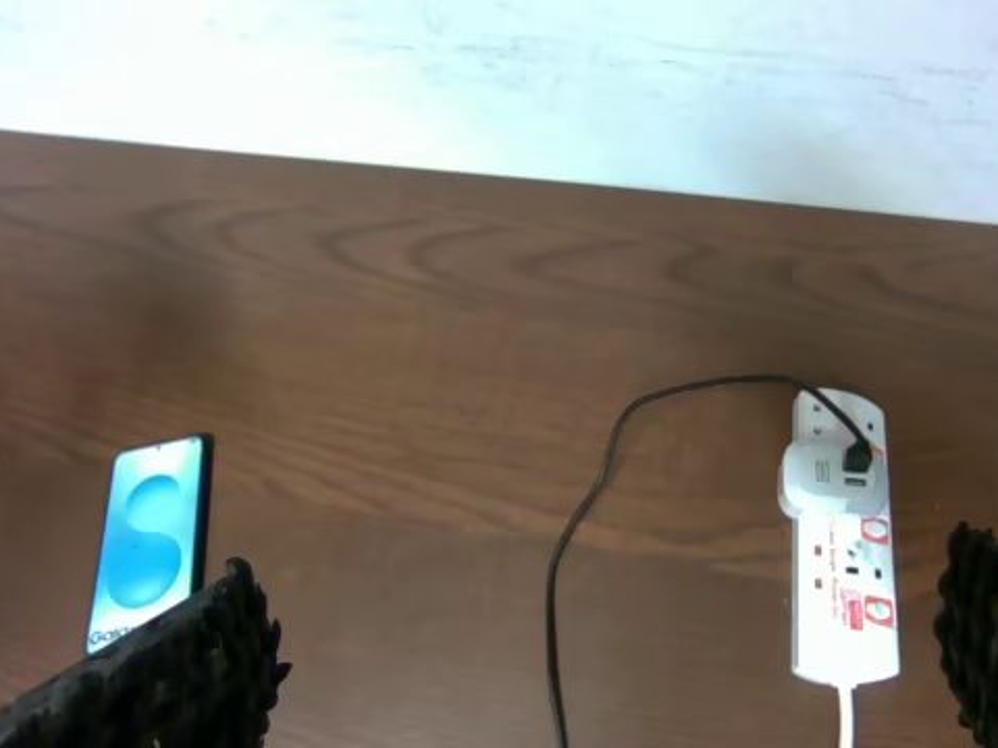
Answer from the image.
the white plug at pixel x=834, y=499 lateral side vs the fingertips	Right
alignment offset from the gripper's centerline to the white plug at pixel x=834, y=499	6.4 in to the right, then 7.5 in down
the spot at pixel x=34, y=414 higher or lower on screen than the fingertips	Higher
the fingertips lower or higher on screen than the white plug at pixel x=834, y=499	Lower
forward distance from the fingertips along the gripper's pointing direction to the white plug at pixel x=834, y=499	11.8 in
